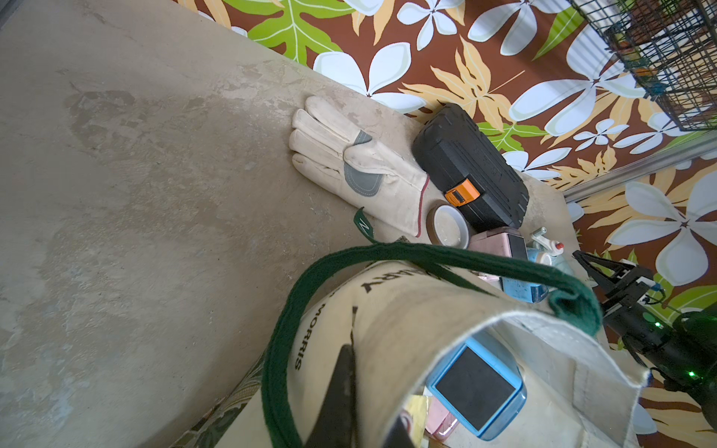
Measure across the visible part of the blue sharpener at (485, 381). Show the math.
Real size ≈ 6.4 cm
Edge pixels: (453, 414), (512, 355)
Size in pixels = sqrt((512 - 453)^2 + (414 - 355)^2) = 83 px
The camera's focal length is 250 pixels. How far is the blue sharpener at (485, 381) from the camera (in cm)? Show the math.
Distance = focal length * real size / size in pixels = 250 * 6.4 / 83 = 19.3 cm
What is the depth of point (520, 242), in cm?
41.5
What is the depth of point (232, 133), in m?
0.324
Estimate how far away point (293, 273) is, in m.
0.305
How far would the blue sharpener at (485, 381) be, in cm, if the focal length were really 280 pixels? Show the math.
Distance = focal length * real size / size in pixels = 280 * 6.4 / 83 = 21.6 cm
